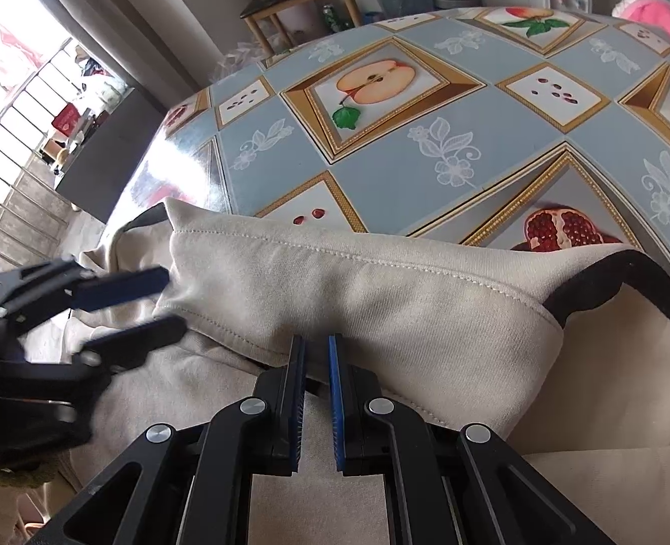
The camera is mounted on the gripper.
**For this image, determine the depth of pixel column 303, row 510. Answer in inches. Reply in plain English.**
Seen from the camera, pixel column 303, row 510 lies at a depth of 3.9 inches.

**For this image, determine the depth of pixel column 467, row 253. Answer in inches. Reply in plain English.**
Seen from the camera, pixel column 467, row 253 lies at a depth of 4.2 inches.

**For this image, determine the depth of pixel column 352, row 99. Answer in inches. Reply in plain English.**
Seen from the camera, pixel column 352, row 99 lies at a depth of 8.5 inches.

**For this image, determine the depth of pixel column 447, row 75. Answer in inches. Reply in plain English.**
Seen from the camera, pixel column 447, row 75 lies at a depth of 7.6 inches.

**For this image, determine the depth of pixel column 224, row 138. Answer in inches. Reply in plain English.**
Seen from the camera, pixel column 224, row 138 lies at a depth of 10.2 inches.

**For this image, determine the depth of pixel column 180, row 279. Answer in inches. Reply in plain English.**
Seen from the camera, pixel column 180, row 279 lies at a depth of 6.1 inches.

